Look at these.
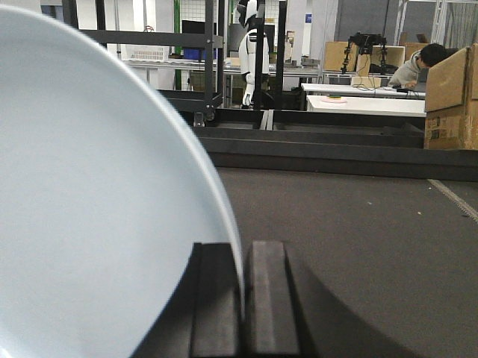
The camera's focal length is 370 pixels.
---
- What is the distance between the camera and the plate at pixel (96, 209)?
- ~5.5 in
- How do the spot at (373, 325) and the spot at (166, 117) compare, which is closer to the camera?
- the spot at (166, 117)
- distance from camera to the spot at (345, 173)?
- ~39.3 in
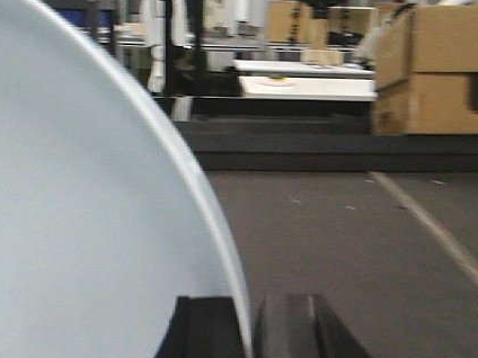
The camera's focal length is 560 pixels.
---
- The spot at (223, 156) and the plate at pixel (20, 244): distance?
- ~40.5 in
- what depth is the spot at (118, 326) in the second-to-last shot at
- ~5.6 in
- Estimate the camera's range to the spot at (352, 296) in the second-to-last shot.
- ~20.9 in
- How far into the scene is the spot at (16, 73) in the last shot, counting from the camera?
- ~5.5 in
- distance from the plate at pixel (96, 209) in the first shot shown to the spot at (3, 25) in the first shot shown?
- ~2.8 in
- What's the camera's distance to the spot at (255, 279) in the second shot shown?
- ~29.6 in
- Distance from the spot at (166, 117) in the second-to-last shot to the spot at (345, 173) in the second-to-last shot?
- ~37.0 in
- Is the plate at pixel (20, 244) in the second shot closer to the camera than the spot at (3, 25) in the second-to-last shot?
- no
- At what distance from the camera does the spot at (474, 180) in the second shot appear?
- ~46.2 in
